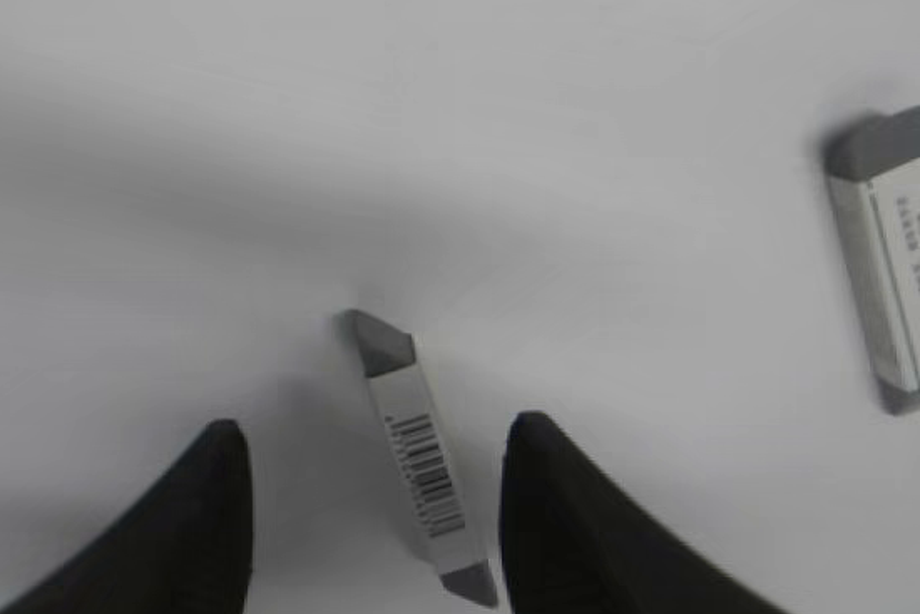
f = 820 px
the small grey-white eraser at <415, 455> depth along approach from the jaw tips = 1 in
